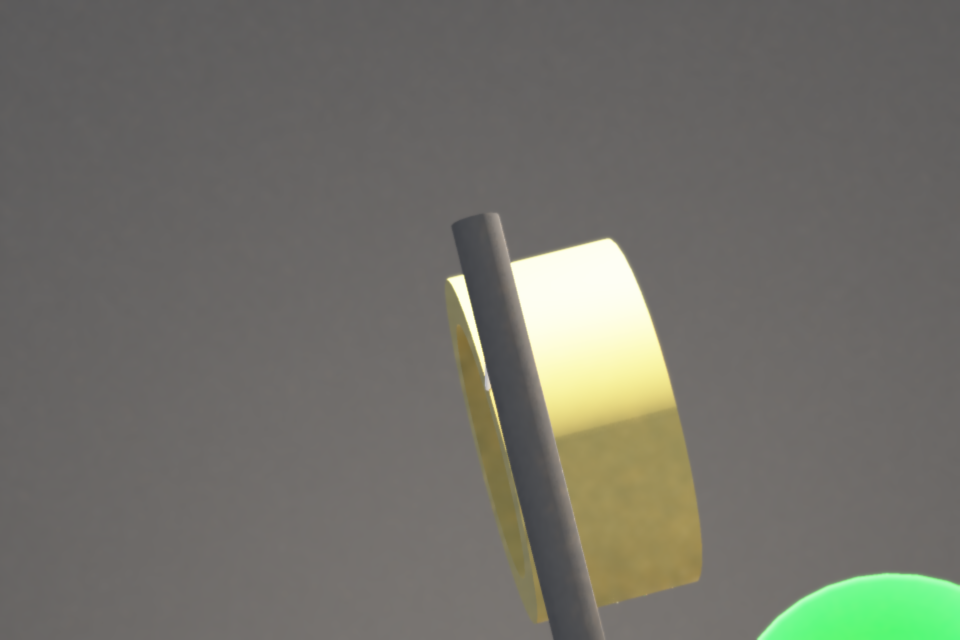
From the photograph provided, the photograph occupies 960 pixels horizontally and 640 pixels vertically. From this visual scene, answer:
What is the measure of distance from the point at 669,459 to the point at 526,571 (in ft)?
0.185

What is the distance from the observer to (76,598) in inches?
66.83

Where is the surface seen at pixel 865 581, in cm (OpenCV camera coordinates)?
(15.9, 10.8, 104.1)

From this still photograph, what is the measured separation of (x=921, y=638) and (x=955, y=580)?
664mm

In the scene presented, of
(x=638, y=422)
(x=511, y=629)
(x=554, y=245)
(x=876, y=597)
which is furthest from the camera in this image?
(x=554, y=245)

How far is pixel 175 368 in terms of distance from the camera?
5.784 ft

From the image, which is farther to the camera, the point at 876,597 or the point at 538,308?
the point at 876,597

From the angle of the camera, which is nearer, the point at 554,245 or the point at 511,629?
the point at 511,629

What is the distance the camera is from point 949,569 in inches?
66.73

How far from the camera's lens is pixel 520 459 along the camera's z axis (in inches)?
23.34

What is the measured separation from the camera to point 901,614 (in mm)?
1043

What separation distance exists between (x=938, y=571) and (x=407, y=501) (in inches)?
14.18

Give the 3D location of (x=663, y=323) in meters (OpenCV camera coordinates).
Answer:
(0.128, 0.002, 1.770)

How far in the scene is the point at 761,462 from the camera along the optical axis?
1728mm

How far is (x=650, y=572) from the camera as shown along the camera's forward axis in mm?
706

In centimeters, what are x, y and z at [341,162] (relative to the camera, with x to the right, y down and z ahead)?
(-10.0, -11.4, 182.5)

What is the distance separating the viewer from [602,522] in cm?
68.8

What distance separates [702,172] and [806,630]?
81.3 cm

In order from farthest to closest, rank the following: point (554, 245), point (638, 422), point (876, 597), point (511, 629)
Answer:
point (554, 245) > point (511, 629) > point (876, 597) > point (638, 422)

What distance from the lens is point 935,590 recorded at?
1.040 m

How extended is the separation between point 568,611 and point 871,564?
1142 mm

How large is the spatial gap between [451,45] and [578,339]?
46.89 inches
